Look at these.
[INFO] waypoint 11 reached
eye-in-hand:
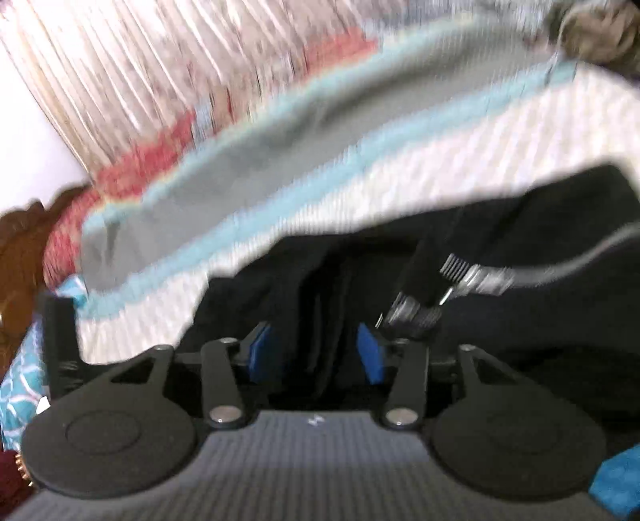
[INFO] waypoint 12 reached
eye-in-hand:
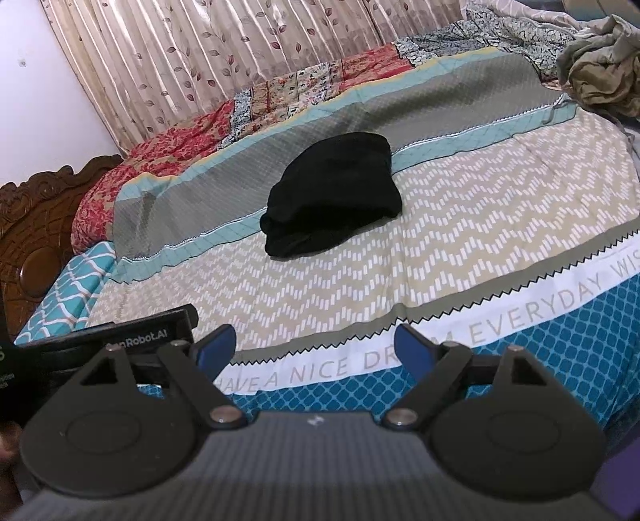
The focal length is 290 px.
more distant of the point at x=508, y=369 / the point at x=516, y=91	The point at x=516, y=91
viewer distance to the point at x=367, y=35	967 millimetres
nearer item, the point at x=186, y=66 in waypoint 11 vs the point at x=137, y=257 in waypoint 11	The point at x=137, y=257 in waypoint 11
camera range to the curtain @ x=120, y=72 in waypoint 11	904 millimetres
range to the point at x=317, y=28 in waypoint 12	954 millimetres
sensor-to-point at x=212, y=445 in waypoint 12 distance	46 millimetres
